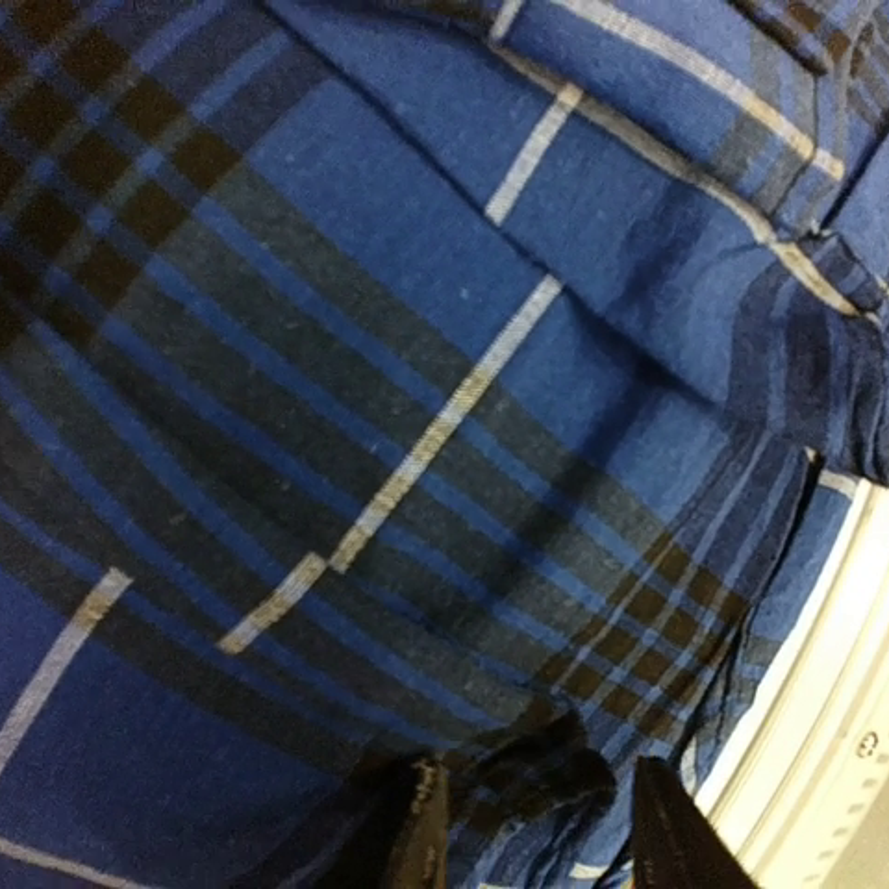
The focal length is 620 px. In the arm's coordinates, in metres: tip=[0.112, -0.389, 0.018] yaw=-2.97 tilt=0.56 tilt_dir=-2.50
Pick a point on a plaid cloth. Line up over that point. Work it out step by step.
Plaid cloth: pixel (419, 371)
Where the gripper would land: (528, 773)
Gap right in the picture ≈ -0.014 m
Gap up in the picture ≈ 0.066 m
Picture right, in the arm's axes = (cos(yaw), sin(yaw)) = (cos(-2.97), sin(-2.97)) = (-0.985, -0.171)
Picture up, in the arm's axes = (-sin(yaw), cos(yaw)) = (0.171, -0.985)
Move = gap right * picture right + gap up * picture up = -0.014 * (-0.985, -0.171) + 0.066 * (0.171, -0.985) = (0.025, -0.063) m
New position = tip + move = (0.112, -0.389) + (0.025, -0.063) = (0.137, -0.452) m
Distance to move = sqrt(0.025^2 + (-0.063)^2) = 0.068 m
Lined up to begin with (within 0.02 m)? 0.068 >= 0.02, so no
